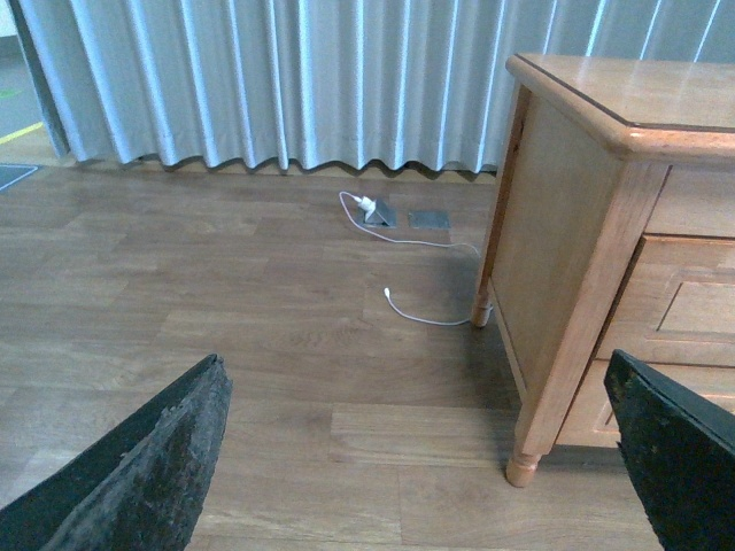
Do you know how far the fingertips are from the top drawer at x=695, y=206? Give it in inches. I'd put it at 16.0 inches.
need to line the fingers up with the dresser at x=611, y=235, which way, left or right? Hmm, right.
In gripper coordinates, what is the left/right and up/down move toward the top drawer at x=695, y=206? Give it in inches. It's 10.8 inches right and 2.7 inches down in the gripper's frame.
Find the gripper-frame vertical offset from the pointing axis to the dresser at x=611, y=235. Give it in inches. In the end effector's frame, the vertical correction needed to align with the dresser at x=611, y=235 is 3.9 inches down.
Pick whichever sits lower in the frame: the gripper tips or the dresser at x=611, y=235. The gripper tips are lower in the frame.
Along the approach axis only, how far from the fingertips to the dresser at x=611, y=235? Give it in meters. That'd be 0.297 meters.
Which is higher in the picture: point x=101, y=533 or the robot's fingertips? In the picture, the robot's fingertips appear higher than point x=101, y=533.
